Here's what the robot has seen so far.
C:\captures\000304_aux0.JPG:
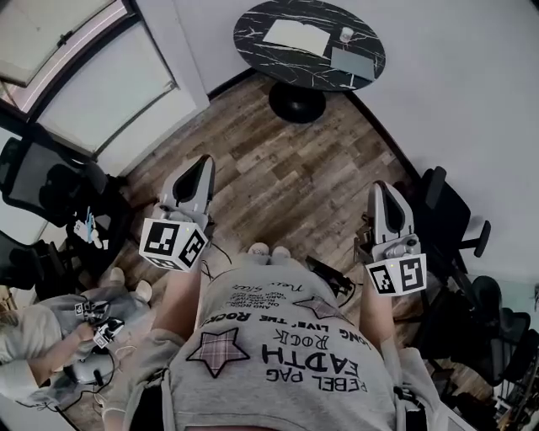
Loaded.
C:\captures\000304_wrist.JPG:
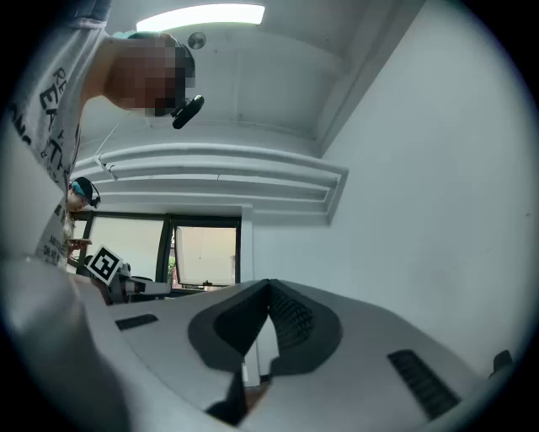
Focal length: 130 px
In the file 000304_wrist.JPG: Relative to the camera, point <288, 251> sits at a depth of 1.25 m.
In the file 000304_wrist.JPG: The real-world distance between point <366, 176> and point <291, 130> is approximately 1.52 m.
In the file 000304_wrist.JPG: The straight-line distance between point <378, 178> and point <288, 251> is 1.05 m.
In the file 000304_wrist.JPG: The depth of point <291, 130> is 1.89 m.
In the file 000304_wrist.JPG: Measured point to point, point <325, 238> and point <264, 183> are 0.94 m apart.
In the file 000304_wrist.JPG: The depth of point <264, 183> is 1.34 m.
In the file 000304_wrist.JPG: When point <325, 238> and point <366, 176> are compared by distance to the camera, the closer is point <366, 176>.
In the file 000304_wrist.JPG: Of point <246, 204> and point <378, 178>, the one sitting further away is point <246, 204>.
